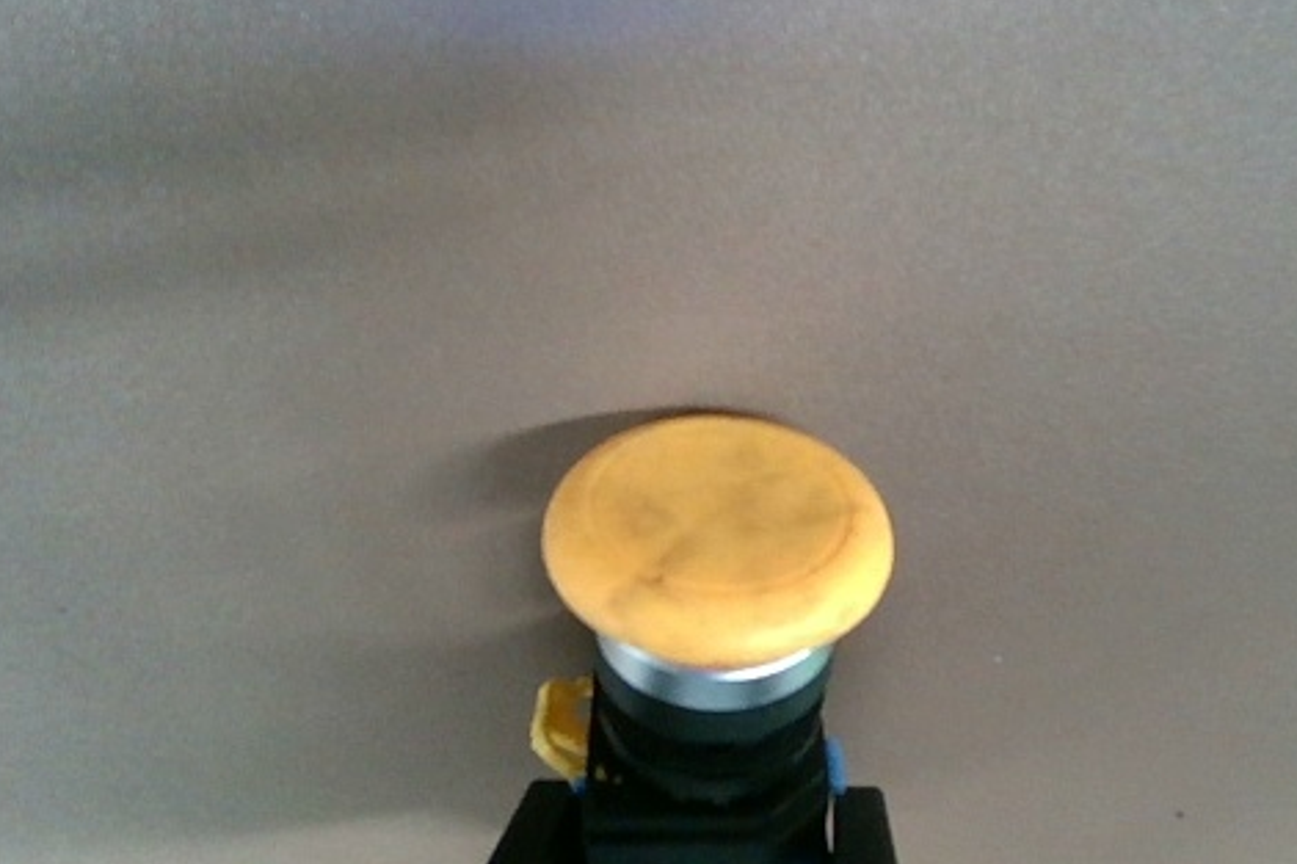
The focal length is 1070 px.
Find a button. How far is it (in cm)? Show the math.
Location: (713, 547)
Edge pixels: (542, 541), (892, 541)
Size in pixels = 892 - 542 = 350 px
Physical size ≈ 3.8 cm
Distance from the camera = focal length × physical size / size in pixels = 1070 × 3.8 / 350 = 11.6 cm
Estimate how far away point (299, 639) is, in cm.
14.5
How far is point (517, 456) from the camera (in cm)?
13.3
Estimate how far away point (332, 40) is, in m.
0.104
